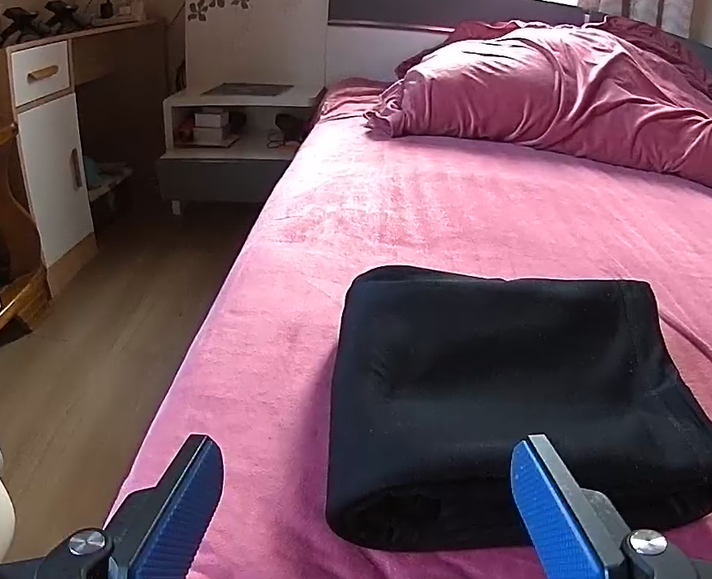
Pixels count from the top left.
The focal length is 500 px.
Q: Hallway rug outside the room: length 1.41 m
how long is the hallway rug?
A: The hallway rug is 1.41 m long.
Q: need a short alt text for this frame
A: Gripper jaws in front of folded black fabric on a pink bed.
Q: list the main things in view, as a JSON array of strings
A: ["folded black fabric", "pink bed sheet", "crumpled pink bedding", "white and grey nightstand", "wooden desk with white drawer and door", "wood floor", "blue and black gripper jaws"]
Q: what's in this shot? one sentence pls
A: A two-jawed gripper is over a bed with pink bedding, with a folded black garment or cloth in front of it and a nightstand and cabinet in the background.
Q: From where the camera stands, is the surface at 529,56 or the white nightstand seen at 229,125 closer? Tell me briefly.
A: Should be the surface at 529,56.
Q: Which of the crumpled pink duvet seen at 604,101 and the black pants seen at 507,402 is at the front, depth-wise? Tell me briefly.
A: The black pants, I think.
